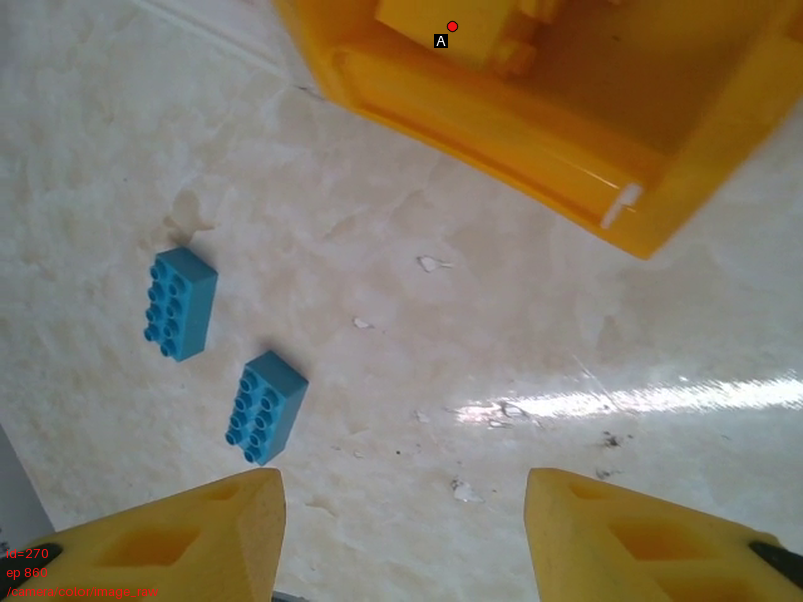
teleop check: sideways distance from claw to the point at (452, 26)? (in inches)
Centering the tool tip on the point at (452, 26) calls for a sideways translation of 0.6 in right.
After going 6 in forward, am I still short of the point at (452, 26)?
No
